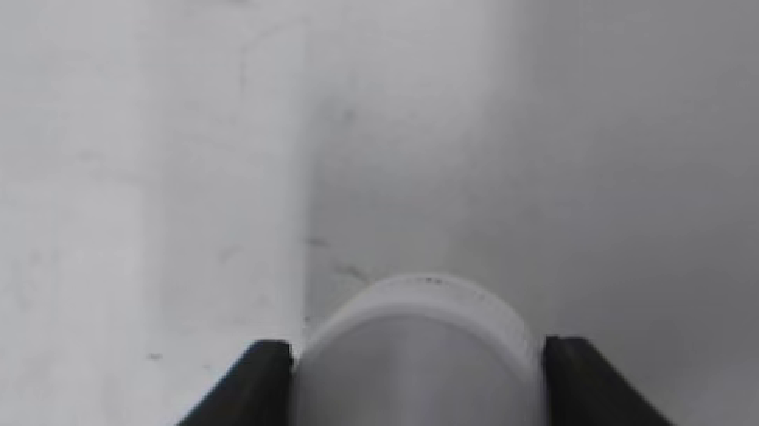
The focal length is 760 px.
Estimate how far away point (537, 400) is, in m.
0.107
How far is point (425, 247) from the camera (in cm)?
12.3
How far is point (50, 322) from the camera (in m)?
0.136
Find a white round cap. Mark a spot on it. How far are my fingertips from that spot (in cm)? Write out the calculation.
Where the fingertips would meet: pixel (420, 397), depth ≈ 12.1 cm
White round cap: pixel (419, 419), depth ≈ 10.7 cm
Ahead = object depth - fingertip depth = 10.7 - 12.1 = -1.4 cm
Right of the fingertips ≈ 0.0 cm
Down from the fingertips ≈ 0.0 cm
Total distance = sqrt(ahead^2 + right^2 + down^2) = sqrt((-1.4)^2 + 0.0^2 + 0.0^2) = 1.4 cm
